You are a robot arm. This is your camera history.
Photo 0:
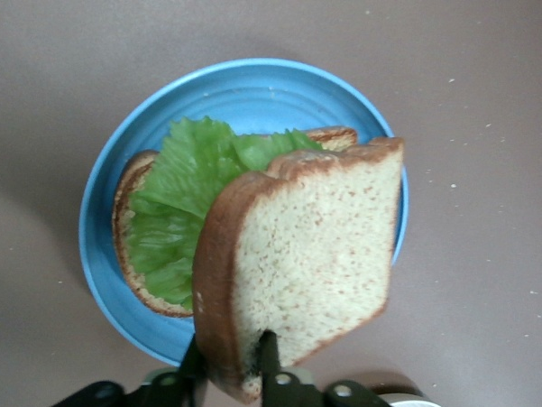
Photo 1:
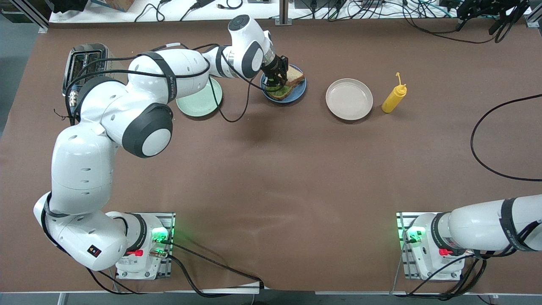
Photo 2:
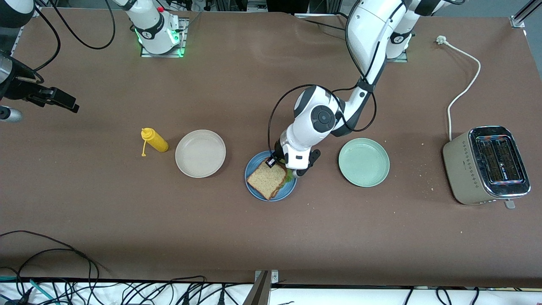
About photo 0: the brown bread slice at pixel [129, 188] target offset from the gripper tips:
left: 5.4 centimetres, up: 7.7 centimetres, forward: 1.9 centimetres
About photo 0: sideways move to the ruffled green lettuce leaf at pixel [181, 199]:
left: 2.4 centimetres
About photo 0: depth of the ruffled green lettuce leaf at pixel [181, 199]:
16.0 centimetres
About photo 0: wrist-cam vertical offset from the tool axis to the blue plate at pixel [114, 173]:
up: 8.5 centimetres
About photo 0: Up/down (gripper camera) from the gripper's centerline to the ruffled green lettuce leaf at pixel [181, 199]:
up
